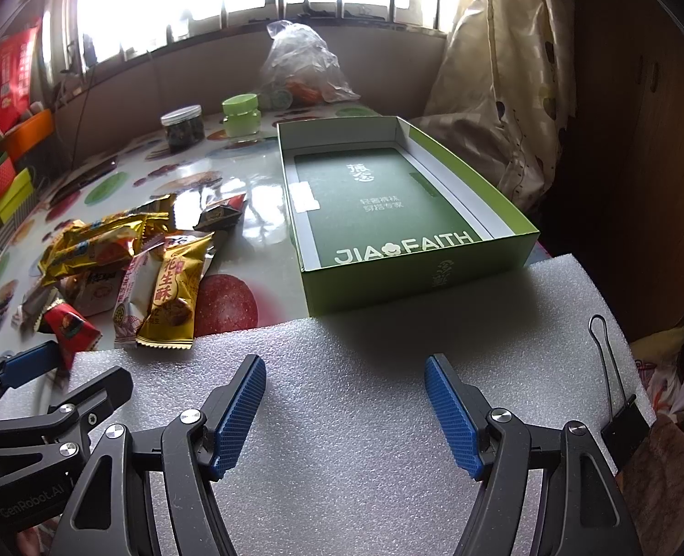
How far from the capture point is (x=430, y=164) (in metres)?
0.257

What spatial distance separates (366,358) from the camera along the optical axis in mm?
124

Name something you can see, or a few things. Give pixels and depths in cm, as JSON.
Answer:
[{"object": "open green box", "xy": [404, 202], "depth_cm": 22.2}, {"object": "white foam sheet", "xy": [344, 455], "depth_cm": 9.4}]

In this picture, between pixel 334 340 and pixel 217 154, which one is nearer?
pixel 334 340

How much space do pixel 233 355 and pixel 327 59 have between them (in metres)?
0.538

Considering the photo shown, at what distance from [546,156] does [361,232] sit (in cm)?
56.6

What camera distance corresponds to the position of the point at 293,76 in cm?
44.7

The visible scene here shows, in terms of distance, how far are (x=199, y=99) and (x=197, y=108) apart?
0.269 m

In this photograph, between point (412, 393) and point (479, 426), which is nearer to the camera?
point (479, 426)

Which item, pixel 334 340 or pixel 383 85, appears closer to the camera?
pixel 334 340

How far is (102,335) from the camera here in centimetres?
13.4

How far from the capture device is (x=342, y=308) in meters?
0.143

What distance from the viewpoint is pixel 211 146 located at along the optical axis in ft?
1.162

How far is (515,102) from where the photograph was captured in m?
0.437

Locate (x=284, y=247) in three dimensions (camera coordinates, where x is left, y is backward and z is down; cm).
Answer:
(3.9, -18.8, -2.0)

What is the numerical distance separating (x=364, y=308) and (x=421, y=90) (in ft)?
2.476

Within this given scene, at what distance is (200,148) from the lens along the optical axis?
354 millimetres

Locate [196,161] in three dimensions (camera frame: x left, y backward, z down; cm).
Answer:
(19.1, -31.5, -15.5)
